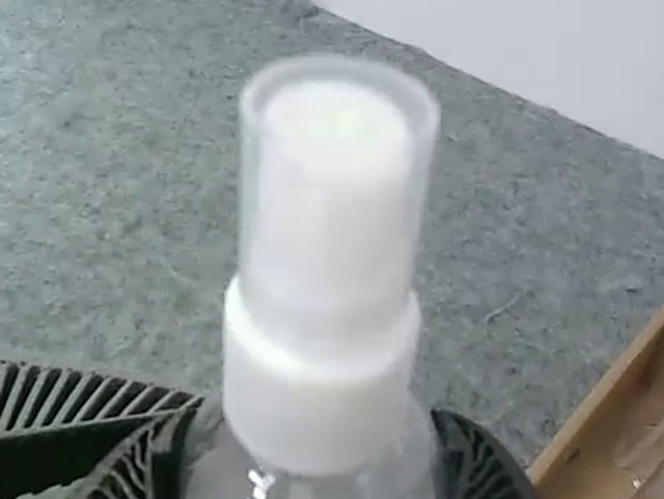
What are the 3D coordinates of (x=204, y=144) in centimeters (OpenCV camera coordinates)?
(-7.2, -6.0, 41.3)

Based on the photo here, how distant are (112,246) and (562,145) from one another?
279 mm

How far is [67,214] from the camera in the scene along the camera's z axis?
0.374 meters

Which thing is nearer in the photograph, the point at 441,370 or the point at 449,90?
the point at 441,370

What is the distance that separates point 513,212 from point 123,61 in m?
0.259

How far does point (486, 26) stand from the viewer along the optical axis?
1.715 feet

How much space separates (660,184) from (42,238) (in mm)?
351

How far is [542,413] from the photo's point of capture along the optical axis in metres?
0.323

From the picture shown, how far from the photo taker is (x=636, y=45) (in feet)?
1.561

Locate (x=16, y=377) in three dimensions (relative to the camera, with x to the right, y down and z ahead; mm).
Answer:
(-62, 25, 142)

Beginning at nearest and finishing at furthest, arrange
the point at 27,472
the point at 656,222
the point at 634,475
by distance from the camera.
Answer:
1. the point at 27,472
2. the point at 634,475
3. the point at 656,222

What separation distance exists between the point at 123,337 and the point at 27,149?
0.470ft

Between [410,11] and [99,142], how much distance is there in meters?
0.262

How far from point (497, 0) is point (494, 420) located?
1.033 ft

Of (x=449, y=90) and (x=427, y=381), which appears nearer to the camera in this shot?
(x=427, y=381)

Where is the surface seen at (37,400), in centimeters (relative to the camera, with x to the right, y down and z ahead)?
(-5.7, 2.9, 13.9)

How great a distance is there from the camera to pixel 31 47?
46.4cm

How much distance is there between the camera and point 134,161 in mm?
401

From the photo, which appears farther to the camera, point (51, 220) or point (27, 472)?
point (51, 220)

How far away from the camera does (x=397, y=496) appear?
0.108 meters

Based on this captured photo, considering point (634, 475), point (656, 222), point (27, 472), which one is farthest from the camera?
point (656, 222)

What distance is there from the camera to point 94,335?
0.327 meters

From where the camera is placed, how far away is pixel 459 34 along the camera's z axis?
0.538 metres
